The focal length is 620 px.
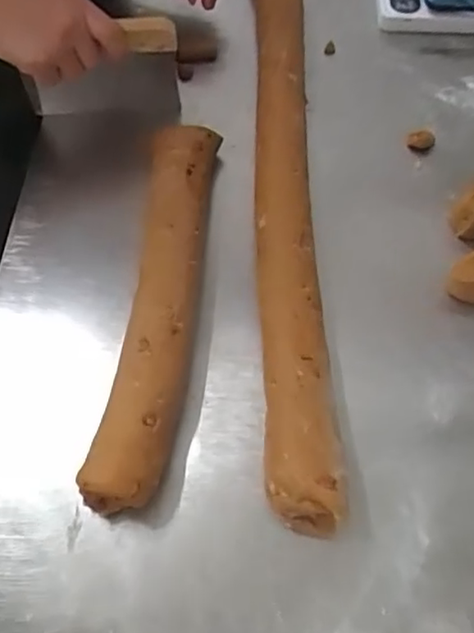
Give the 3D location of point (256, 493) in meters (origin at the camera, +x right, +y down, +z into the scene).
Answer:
(0.015, 0.135, 0.480)

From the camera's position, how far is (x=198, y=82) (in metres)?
0.677

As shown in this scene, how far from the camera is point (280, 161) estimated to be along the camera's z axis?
0.583 m

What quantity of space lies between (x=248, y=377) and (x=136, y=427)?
0.345 ft

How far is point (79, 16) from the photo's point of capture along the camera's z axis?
0.509 m

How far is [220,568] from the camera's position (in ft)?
1.509

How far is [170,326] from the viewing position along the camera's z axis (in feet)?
1.621

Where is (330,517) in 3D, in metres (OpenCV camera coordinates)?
(0.067, 0.142, 0.443)

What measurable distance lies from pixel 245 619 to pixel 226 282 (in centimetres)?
33.7

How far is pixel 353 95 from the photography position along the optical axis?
68.3cm

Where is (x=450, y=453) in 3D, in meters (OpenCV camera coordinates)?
(0.167, 0.107, 0.485)

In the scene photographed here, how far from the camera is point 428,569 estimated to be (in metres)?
0.449

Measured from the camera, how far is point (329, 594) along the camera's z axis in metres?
0.444

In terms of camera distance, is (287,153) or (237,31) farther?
(237,31)

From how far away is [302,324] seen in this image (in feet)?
1.629

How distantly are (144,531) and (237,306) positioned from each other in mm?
255

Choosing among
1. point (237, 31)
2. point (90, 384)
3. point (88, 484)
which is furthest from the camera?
point (237, 31)

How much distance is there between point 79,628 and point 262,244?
32.1 centimetres

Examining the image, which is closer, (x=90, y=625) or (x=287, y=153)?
(x=90, y=625)

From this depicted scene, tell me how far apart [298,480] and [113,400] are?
147mm

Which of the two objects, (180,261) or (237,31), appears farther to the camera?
(237,31)

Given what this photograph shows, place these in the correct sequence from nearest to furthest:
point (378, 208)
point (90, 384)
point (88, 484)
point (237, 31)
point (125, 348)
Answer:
point (88, 484)
point (125, 348)
point (90, 384)
point (378, 208)
point (237, 31)

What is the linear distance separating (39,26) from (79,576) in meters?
0.418
